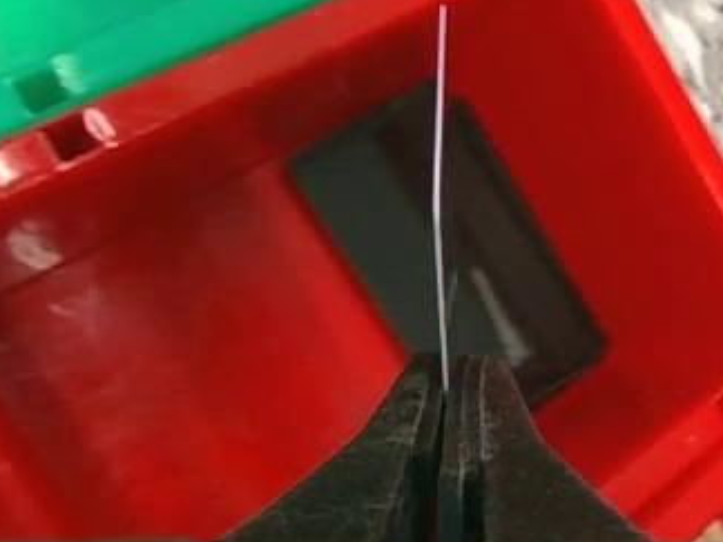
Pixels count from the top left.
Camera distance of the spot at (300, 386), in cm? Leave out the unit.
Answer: 25.2
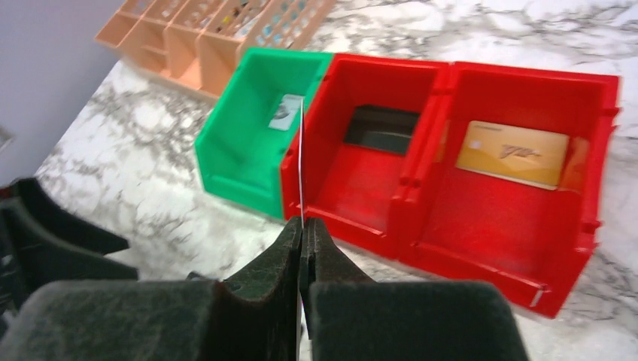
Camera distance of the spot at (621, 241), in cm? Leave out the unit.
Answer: 25.9
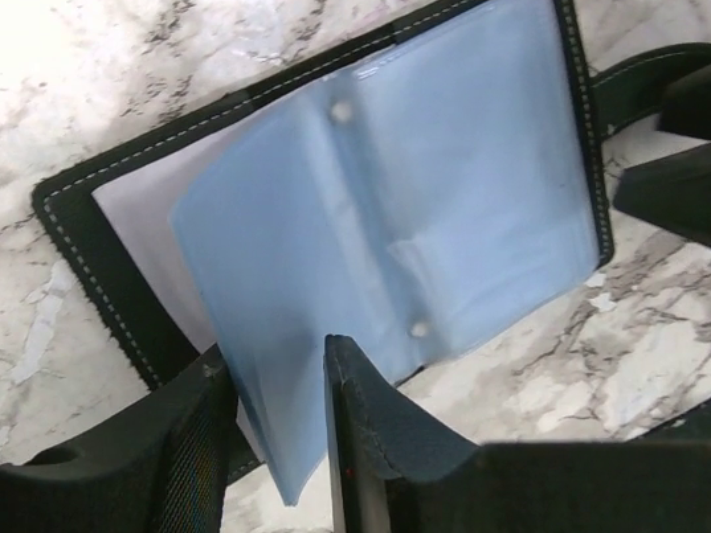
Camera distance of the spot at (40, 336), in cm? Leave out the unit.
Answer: 14.2
